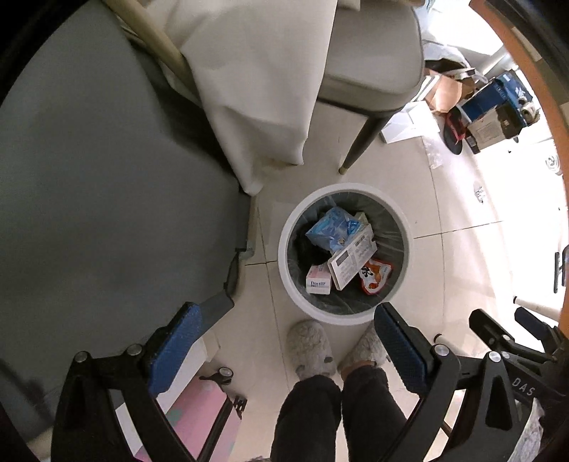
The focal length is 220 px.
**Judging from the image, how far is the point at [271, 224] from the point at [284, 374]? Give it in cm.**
About 50.0 cm apart.

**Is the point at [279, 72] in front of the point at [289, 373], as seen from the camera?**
Yes.

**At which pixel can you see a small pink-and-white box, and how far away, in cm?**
[318, 279], 39.3 cm

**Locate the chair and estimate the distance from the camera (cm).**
[370, 75], 18.3 cm

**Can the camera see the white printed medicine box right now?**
Yes.

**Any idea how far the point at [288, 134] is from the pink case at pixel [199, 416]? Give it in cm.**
Approximately 65.4 cm.

